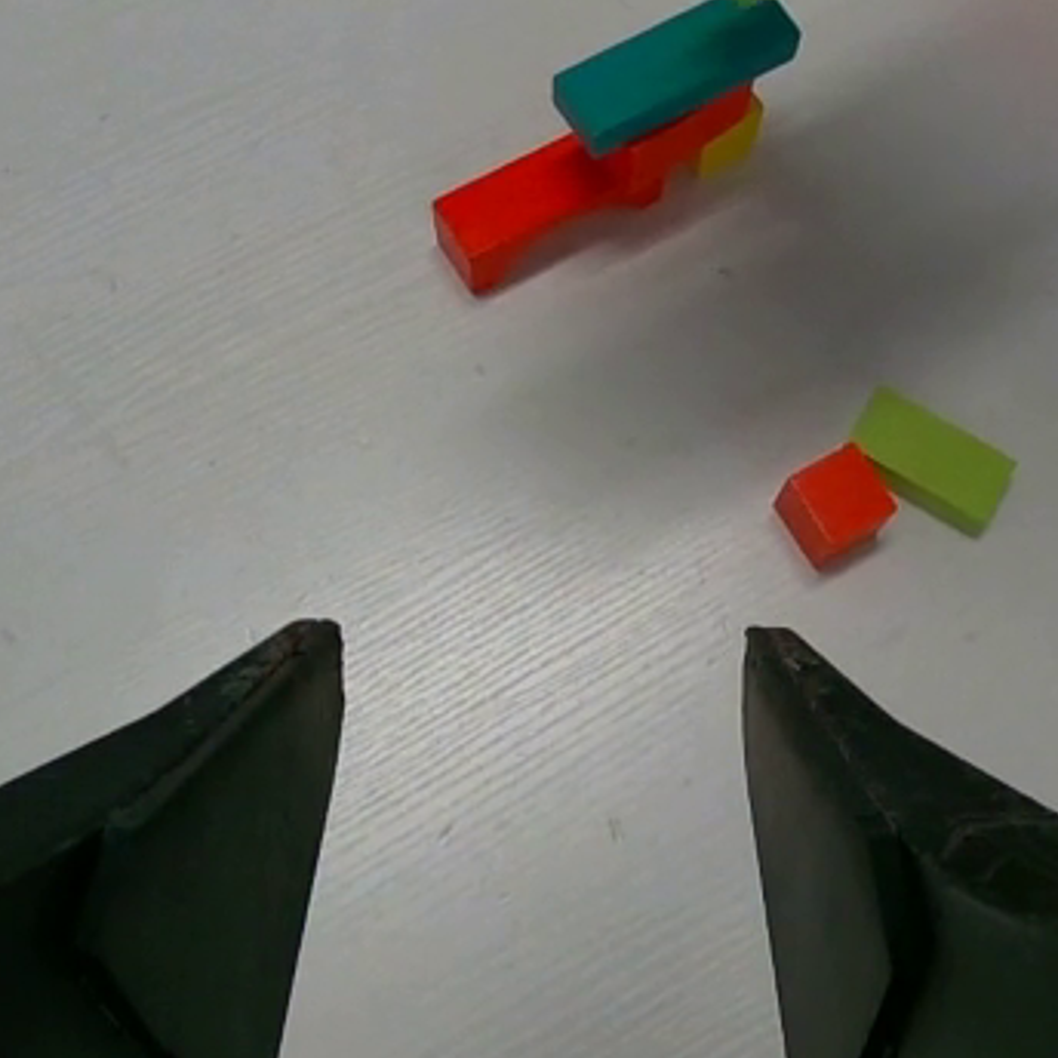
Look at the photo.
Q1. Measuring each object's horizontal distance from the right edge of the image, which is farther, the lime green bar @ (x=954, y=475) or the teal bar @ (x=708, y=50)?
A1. The teal bar.

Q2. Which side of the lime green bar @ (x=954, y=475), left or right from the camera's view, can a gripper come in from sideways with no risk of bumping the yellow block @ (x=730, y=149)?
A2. Right.

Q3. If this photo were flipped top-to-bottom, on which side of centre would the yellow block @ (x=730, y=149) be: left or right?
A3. Right.

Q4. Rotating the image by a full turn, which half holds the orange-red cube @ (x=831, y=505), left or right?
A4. Right.

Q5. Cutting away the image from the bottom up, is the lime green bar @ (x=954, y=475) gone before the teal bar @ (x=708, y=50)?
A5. Yes.

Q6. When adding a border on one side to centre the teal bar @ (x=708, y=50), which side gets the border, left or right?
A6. Right.

